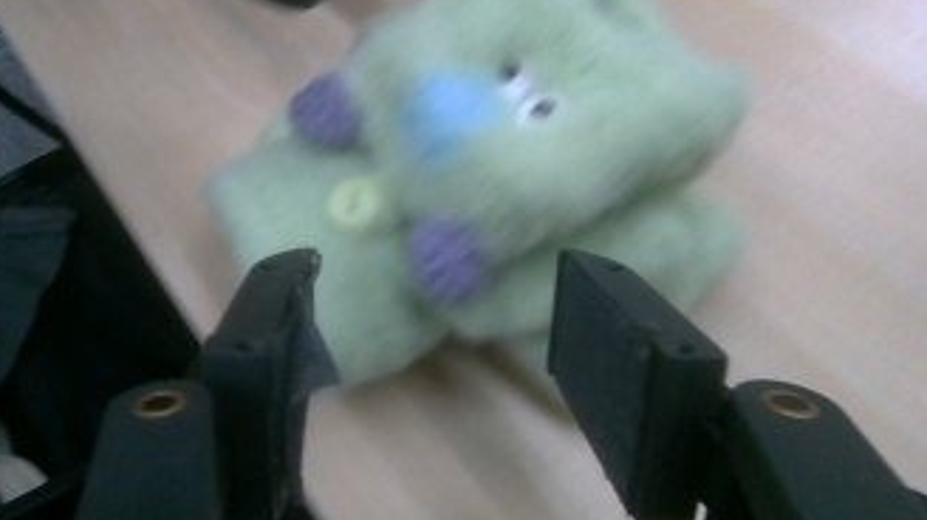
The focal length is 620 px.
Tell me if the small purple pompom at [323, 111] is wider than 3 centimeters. no
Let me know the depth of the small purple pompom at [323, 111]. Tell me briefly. 11.6 centimeters from the camera.
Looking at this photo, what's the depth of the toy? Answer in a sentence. That's 11.6 centimeters.
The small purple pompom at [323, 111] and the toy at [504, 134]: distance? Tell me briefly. ~3.4 centimeters
